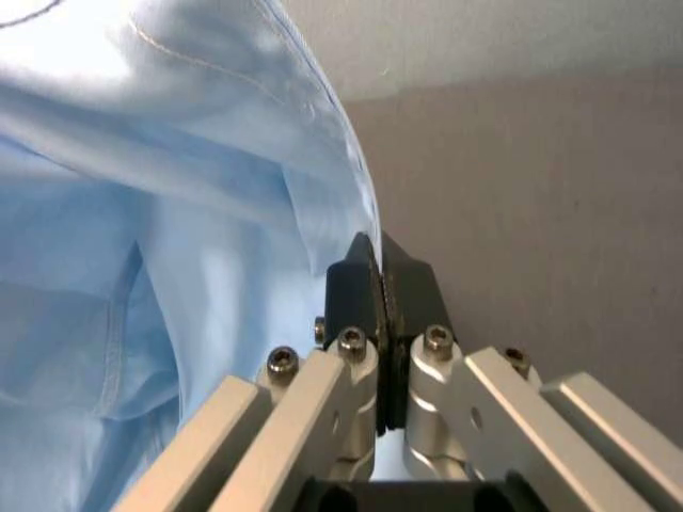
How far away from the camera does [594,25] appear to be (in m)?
0.321

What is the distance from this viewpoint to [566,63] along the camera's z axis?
1.095 ft

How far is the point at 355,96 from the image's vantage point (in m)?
0.451

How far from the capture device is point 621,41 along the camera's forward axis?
310mm

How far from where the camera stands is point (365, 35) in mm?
404

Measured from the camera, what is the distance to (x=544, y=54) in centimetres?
34.2
